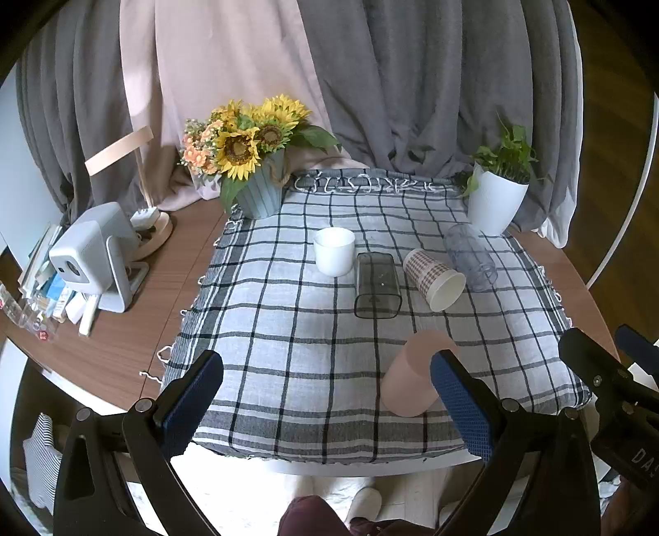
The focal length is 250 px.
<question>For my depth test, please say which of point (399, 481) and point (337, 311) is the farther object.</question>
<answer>point (399, 481)</answer>
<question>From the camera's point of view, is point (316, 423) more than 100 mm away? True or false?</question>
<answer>True</answer>
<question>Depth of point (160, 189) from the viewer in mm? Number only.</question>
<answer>615</answer>
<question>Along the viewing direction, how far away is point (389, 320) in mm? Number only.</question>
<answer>366</answer>
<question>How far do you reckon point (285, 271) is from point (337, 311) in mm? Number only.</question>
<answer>123</answer>
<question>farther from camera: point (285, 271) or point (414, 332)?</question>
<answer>point (285, 271)</answer>
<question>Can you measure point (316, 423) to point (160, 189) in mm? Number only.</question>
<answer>748</answer>
